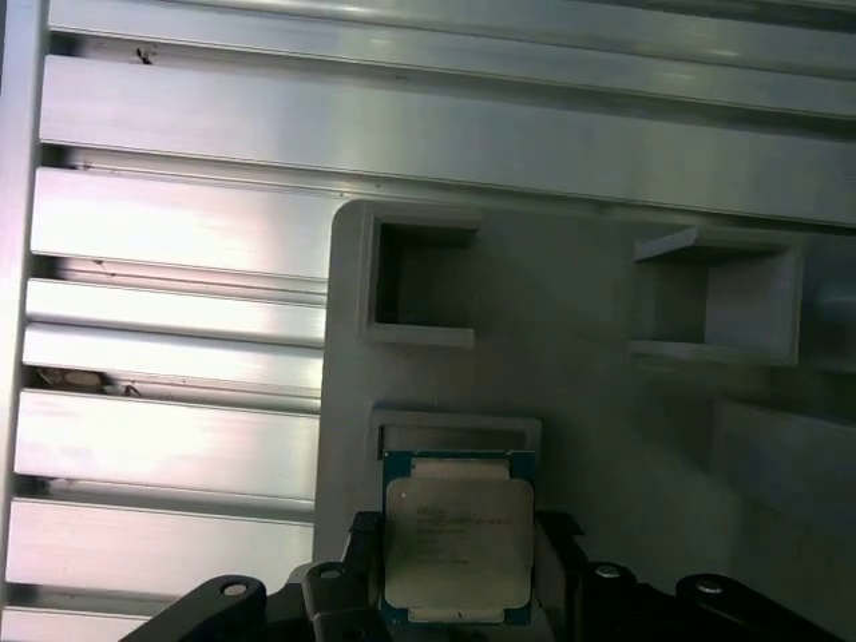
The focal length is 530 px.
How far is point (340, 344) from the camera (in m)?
0.184
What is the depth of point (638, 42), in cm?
19.2
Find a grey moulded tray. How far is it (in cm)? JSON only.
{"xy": [717, 293], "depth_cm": 17.8}
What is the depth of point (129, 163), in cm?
18.8
